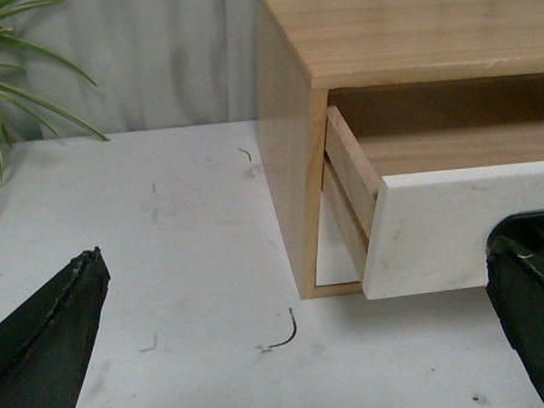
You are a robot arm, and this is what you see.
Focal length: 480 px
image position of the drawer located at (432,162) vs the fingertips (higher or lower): higher
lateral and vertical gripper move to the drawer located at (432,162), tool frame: 13.9 cm right, 12.5 cm down
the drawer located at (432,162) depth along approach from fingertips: 22.9 cm
